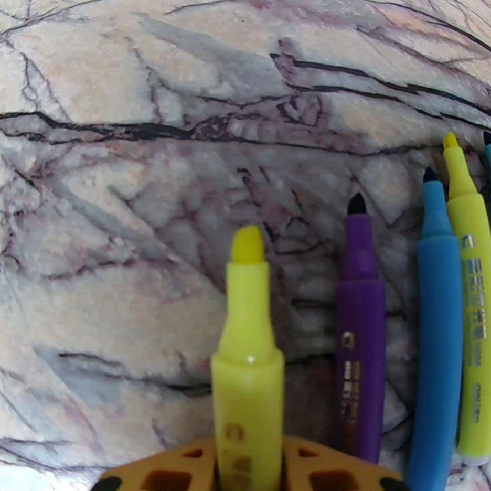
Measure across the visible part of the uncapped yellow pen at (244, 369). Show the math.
Actual size ~ 1.5 cm
Edge pixels: (211, 369), (284, 369)
Apparent size = 284 - 211 = 73 px
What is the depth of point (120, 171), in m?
0.107
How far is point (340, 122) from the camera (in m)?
0.116
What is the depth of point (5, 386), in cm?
9.0
